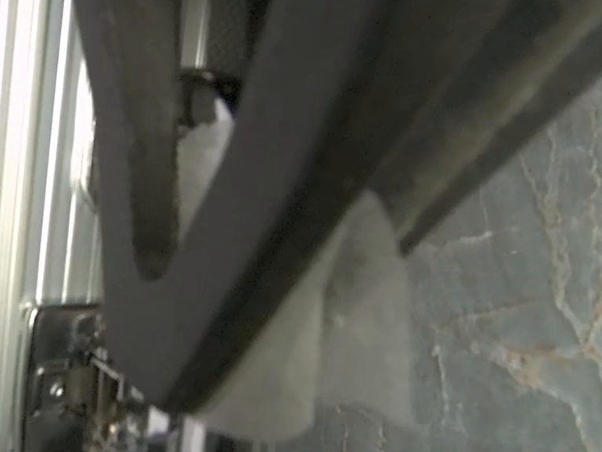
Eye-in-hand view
[request] distance from camera to the point at <514, 408>? (in cm) Roughly is fine.
[reply] Depth: 20 centimetres.
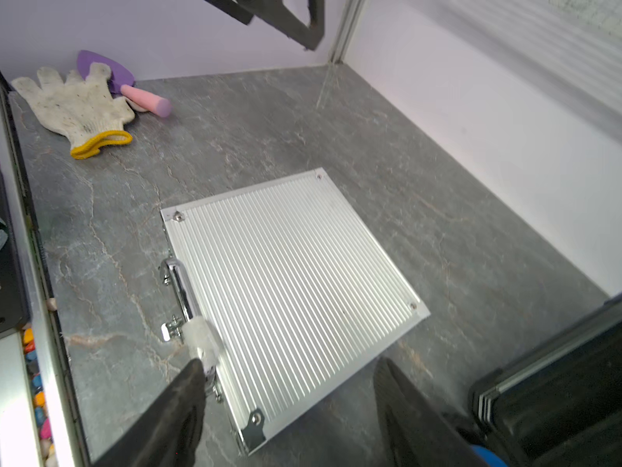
[request] distance from camera to the pink handle at <140, 97>? (in cm) Roughly is fine.
[reply] Depth: 37 centimetres.
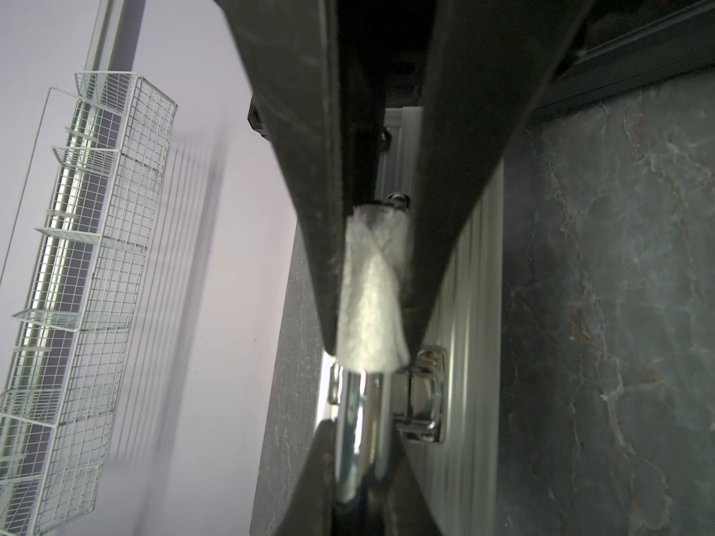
[request] distance from camera to the point at <666, 423>? (in cm) Roughly is fine.
[reply] Depth: 16 centimetres.
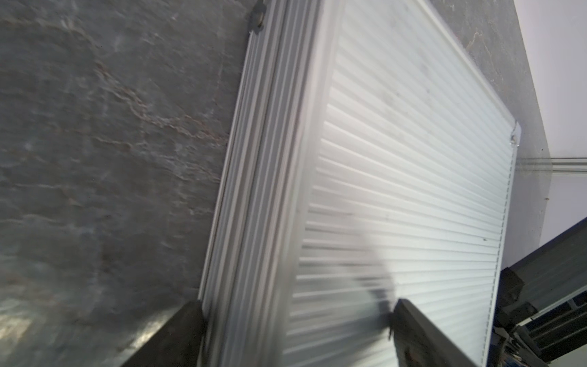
[request] distance from camera to the point at <186, 254>? (in cm) Roughly is fine.
[reply] Depth: 11 centimetres.
